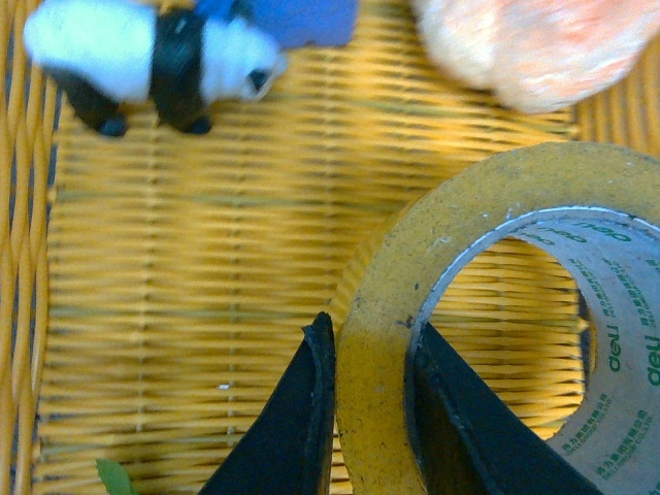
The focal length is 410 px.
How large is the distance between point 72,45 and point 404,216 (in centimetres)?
10.8

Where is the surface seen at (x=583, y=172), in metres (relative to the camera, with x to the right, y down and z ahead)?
(0.057, -0.018, 0.091)

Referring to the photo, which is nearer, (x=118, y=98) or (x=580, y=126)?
(x=118, y=98)

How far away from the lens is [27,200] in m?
0.143

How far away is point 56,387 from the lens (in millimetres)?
142

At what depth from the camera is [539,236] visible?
0.134 meters

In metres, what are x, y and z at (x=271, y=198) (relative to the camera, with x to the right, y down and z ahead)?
(-0.023, -0.022, 0.162)

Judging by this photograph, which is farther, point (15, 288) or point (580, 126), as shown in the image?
point (580, 126)

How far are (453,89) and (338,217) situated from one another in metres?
0.077

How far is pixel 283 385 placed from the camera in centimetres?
7.4

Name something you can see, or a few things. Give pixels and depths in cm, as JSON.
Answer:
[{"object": "panda toy", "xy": [156, 61], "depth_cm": 12.1}, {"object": "tape", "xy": [495, 308], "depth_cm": 16.8}]

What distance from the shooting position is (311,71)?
0.169m

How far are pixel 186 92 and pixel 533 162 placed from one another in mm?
104

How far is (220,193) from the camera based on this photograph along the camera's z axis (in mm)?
160

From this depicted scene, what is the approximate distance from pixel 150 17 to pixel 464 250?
110 millimetres

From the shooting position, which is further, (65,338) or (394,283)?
(65,338)

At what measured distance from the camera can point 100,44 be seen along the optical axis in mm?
118

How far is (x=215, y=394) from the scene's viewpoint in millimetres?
150
